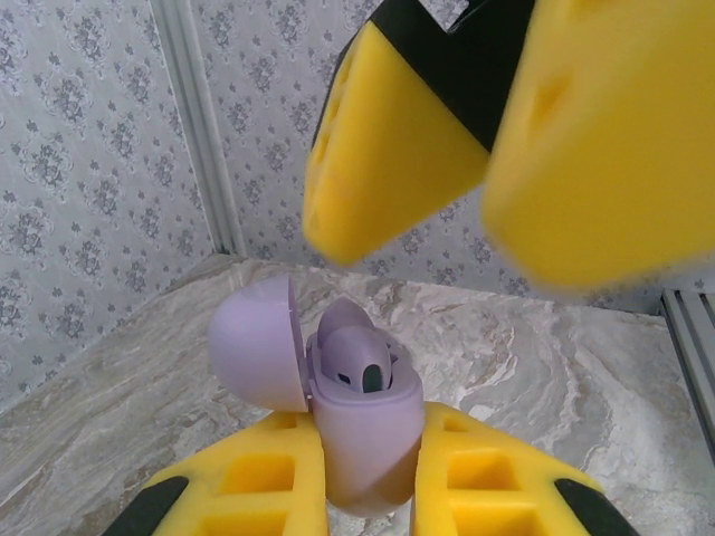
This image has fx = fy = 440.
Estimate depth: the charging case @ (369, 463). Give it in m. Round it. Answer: Maybe 0.07 m.
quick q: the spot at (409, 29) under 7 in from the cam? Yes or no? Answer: Yes.
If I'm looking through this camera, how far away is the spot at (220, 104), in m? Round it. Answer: Maybe 0.72 m.
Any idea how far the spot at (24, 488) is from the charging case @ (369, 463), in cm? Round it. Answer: Just about 49 cm.
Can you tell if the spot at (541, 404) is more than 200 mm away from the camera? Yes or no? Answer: Yes.
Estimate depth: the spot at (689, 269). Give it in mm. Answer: About 590 mm.
